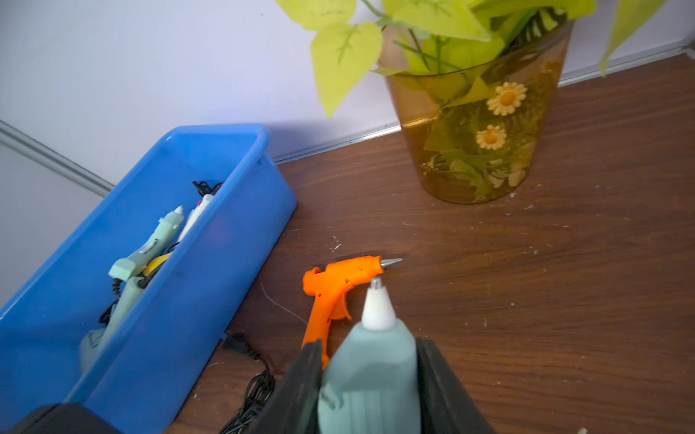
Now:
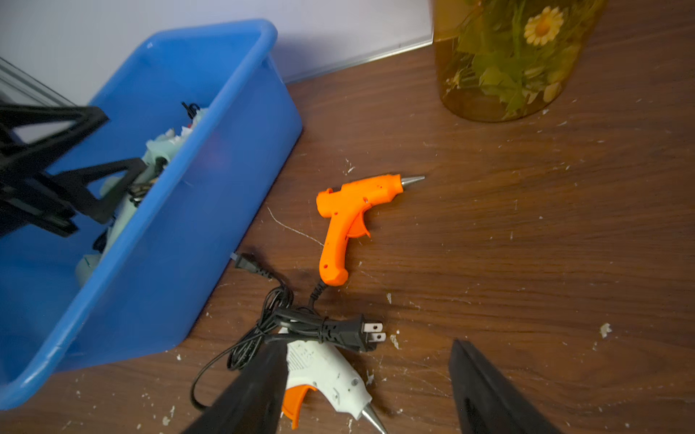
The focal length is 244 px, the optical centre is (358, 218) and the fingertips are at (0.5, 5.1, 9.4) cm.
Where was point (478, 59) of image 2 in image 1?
[444, 153]
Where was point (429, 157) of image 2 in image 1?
[408, 237]
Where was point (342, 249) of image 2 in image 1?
[324, 332]
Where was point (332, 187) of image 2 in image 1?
[318, 267]
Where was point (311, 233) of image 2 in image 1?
[298, 311]
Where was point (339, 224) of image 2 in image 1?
[322, 306]
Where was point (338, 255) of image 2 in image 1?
[319, 339]
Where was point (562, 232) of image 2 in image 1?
[533, 321]
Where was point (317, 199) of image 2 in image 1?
[303, 279]
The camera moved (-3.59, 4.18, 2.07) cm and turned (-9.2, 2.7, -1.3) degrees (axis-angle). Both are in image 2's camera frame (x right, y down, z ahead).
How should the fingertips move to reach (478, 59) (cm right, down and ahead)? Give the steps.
Match in image 1: (444, 153)
Lens distortion: small, but non-square pixels can throw off triangulation
Estimated depth ≈ 23.0 cm
Right of the camera ≈ 11.2 cm
Down from the camera ≈ -14.0 cm
From the fingertips = (right, down, depth) - fingertips = (11.2, -14.0, 23.0) - (0.5, 5.1, 9.4) = (10.7, -19.1, 13.6) cm
If I closed now, would that point be between the fingertips? no
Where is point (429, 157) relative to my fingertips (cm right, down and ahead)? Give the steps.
Match in image 1: (408, 237)
Lens distortion: small, but non-square pixels can throw off triangulation
Estimated depth ≈ 29.4 cm
Right of the camera ≈ 8.4 cm
Down from the camera ≈ -6.8 cm
From the fingertips = (right, down, depth) - fingertips = (8.4, -6.8, 29.4) - (0.5, 5.1, 9.4) = (7.9, -11.9, 20.0) cm
If I closed now, would that point be between the fingertips? no
